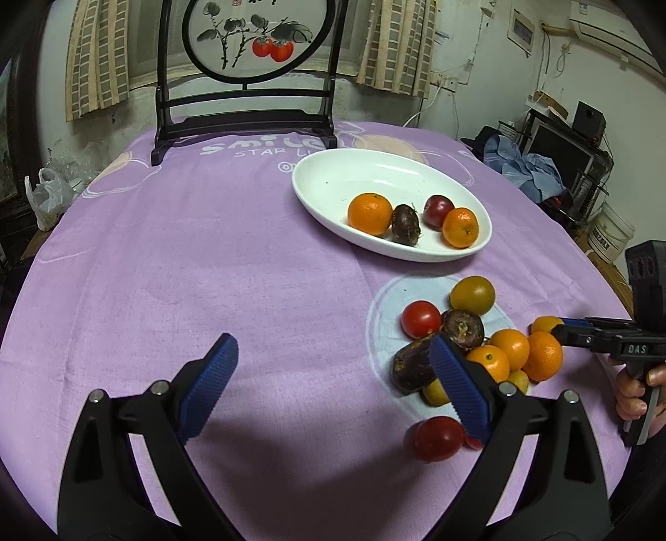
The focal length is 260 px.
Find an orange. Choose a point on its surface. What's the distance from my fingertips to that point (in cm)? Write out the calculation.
Where the fingertips would meet: pixel (332, 331), depth: about 13.1 cm
Orange: pixel (369, 211), depth: about 23.3 cm
Ahead = object depth - fingertip depth = 23.3 - 13.1 = 10.2 cm
Right of the fingertips: about 3.4 cm
Down from the fingertips: about -8.4 cm
Total distance = sqrt(ahead^2 + right^2 + down^2) = sqrt(10.2^2 + 3.4^2 + (-8.4)^2) = 13.6 cm
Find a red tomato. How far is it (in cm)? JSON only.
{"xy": [421, 318], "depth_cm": 17.4}
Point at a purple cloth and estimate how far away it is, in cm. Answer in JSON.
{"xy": [172, 256], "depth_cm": 20.5}
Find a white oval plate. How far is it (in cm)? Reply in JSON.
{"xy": [327, 179], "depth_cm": 33.8}
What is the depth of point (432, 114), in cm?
111.2
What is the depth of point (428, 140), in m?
0.581
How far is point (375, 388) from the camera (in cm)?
15.4
